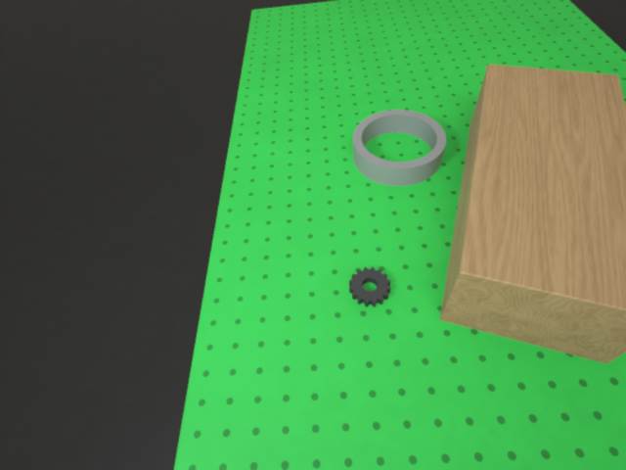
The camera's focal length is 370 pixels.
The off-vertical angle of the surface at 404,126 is 0 deg.
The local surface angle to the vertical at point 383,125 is 0 deg.
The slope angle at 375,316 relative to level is 0 deg.
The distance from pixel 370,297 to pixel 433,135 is 20 centimeters.
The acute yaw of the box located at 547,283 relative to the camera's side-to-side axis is 71 deg.
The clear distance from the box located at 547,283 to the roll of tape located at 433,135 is 2 centimeters.
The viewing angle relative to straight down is 38 deg.
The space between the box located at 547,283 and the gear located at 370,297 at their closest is 4 centimeters.
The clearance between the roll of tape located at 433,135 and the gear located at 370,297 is 10 centimeters.
